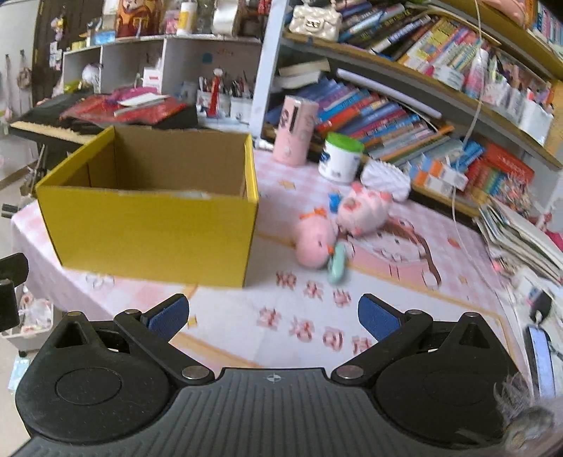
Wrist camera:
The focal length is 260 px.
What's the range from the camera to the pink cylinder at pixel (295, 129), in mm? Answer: roughly 565 mm
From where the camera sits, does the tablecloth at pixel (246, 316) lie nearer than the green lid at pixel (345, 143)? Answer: yep
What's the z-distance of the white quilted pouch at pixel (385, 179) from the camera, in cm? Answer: roughly 56.5 cm
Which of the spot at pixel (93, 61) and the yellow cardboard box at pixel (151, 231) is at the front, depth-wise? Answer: the yellow cardboard box at pixel (151, 231)
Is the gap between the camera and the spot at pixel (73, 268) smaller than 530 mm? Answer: yep
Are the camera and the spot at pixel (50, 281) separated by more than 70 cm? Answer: nope
